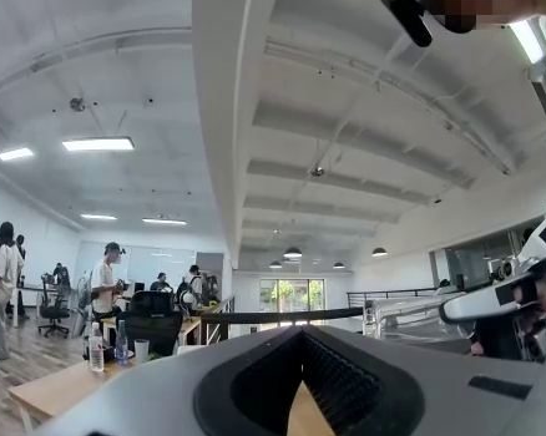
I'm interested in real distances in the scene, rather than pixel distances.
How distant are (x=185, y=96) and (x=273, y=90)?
125.9 centimetres

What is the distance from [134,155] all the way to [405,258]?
8.053 meters

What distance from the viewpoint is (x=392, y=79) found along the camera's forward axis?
5.597 ft

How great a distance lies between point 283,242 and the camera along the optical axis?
21.125 ft

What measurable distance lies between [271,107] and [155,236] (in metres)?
4.843

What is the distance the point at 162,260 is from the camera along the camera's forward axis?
16.684ft

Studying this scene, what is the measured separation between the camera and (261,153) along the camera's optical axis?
12.293ft

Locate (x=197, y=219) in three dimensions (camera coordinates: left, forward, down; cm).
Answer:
(238.3, 587.8, 3.8)

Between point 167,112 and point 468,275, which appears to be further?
point 468,275

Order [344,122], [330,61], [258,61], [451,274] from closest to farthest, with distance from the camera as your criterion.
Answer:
[330,61]
[258,61]
[344,122]
[451,274]

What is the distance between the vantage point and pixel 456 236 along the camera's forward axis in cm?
389.5

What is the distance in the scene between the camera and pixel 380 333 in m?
0.170

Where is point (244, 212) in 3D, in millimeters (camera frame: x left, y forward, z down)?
(868, 5863, -178)

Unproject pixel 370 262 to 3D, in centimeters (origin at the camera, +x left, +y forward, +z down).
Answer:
(-366.6, 636.7, 164.5)

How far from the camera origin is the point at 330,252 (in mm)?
6454

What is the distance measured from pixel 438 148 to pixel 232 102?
4010 millimetres

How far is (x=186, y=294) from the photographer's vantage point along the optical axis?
2285 mm

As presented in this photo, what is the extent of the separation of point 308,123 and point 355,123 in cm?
77.5

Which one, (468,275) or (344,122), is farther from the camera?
(468,275)

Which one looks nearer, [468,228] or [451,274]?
[468,228]

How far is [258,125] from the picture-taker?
2.722m

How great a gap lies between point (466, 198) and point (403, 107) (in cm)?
388.7

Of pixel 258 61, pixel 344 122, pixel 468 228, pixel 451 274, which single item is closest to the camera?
pixel 258 61
